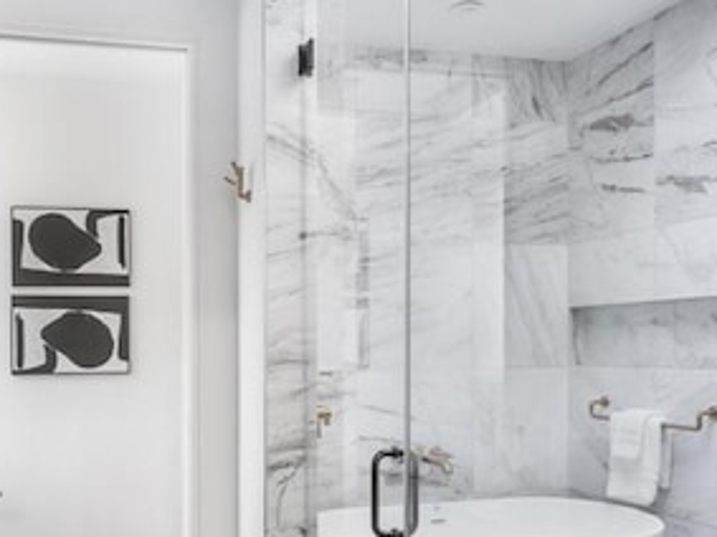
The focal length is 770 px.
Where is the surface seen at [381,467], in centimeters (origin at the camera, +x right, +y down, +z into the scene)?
(6, 57, 218)

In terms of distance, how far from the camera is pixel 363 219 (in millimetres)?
2308

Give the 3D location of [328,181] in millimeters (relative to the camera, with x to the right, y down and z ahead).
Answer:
(-107, -265, 2476)

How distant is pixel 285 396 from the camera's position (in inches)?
98.6

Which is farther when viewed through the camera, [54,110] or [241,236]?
[54,110]

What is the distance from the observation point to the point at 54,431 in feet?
11.8

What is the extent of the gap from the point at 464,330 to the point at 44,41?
1.85 m

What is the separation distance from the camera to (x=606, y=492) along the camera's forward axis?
6.17ft

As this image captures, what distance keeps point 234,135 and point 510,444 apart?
61.2 inches

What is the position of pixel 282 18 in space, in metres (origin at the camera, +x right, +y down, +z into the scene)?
(-0.26, -0.81, 2.63)

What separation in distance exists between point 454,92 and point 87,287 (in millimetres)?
2293

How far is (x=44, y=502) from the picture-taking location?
140 inches

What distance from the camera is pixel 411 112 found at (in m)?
2.17

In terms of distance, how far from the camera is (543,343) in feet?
6.45

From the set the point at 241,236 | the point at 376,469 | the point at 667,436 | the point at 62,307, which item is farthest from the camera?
the point at 62,307

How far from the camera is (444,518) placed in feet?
6.66

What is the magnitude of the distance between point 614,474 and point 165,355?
2.51 meters

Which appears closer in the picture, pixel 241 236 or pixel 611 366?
pixel 611 366

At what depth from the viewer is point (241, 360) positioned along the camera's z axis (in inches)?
107

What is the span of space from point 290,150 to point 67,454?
6.78ft

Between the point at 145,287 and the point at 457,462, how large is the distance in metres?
2.27

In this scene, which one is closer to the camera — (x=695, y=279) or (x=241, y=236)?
(x=695, y=279)

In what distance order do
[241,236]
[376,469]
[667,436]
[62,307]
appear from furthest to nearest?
[62,307] → [241,236] → [376,469] → [667,436]
